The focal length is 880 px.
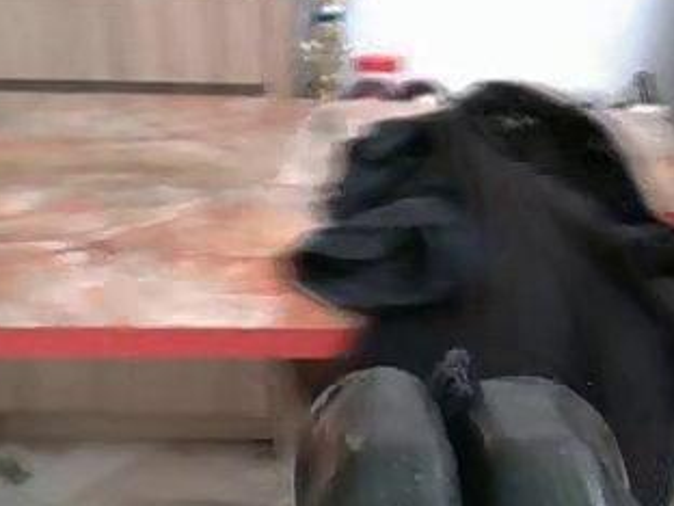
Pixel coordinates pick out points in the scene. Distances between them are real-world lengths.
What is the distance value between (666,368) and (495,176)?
149 mm

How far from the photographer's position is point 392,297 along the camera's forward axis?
0.463 m

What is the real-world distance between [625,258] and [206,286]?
0.785 ft

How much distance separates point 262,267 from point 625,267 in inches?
8.75

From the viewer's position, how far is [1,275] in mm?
538

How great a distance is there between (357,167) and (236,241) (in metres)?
0.127

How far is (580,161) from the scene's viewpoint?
22.59 inches

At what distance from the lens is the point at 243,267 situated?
1.825 feet

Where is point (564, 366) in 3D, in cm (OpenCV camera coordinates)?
(11.7, 5.8, 43.9)

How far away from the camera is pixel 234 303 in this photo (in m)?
0.497

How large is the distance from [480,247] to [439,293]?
0.037m

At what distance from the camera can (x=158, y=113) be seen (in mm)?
1073

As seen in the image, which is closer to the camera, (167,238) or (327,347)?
(327,347)

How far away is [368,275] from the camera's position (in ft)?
1.625

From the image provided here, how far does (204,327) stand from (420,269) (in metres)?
0.119

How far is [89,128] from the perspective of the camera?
0.975 meters

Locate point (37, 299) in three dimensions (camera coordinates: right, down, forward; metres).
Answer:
(-0.168, 0.027, 0.504)

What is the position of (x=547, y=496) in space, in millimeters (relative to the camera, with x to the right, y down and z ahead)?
(16, 19, 66)

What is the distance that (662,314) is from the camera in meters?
0.450
